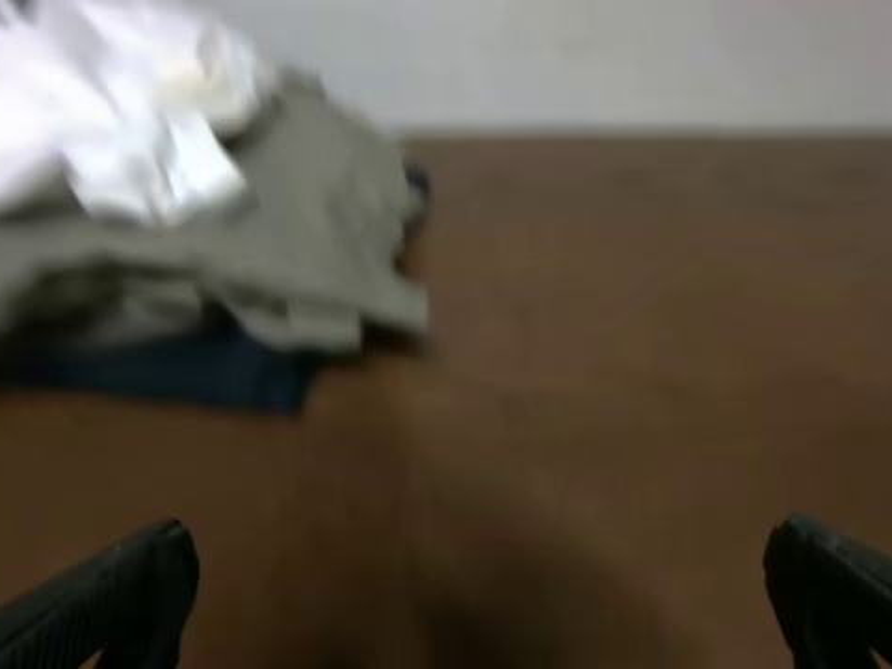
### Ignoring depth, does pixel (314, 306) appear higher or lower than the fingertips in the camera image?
In the camera image, pixel (314, 306) appears higher than the fingertips.

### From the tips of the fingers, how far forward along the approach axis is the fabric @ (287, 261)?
About 18.1 centimetres.

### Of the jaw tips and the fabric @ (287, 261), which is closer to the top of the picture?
The fabric @ (287, 261) is closer to the top edge than the jaw tips.

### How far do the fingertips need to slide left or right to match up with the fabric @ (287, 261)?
About 8.6 centimetres to the left.

